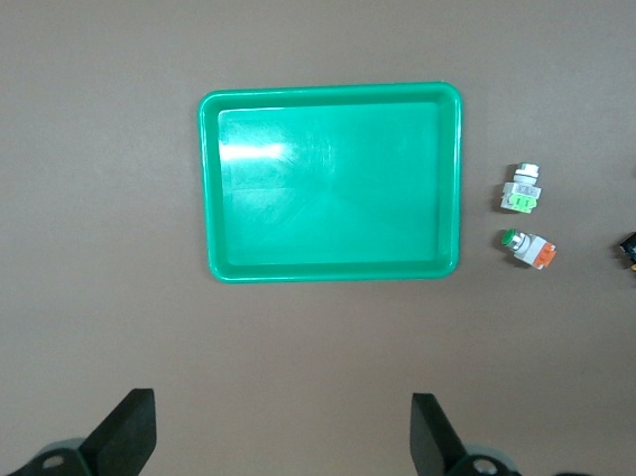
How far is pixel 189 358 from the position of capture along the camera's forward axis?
63.2 cm

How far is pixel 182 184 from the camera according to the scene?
0.597 meters

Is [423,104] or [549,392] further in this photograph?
[549,392]

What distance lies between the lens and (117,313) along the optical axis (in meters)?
0.624

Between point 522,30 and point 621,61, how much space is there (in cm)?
13.5

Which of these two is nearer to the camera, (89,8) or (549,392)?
(89,8)

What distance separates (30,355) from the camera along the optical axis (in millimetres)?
634

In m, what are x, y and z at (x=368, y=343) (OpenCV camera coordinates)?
(0.073, 0.153, 0.627)

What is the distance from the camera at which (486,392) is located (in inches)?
25.03

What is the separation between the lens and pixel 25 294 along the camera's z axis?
62.0cm

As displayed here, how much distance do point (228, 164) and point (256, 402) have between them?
0.352 meters

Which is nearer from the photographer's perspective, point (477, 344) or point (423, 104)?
point (423, 104)

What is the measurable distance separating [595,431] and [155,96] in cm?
79.7

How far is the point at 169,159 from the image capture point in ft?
1.943

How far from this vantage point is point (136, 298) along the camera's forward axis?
2.034 ft

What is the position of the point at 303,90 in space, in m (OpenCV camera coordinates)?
(-0.019, -0.187, 0.557)

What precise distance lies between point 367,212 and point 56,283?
1.503 ft

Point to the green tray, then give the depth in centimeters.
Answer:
(330,94), 55.8 centimeters
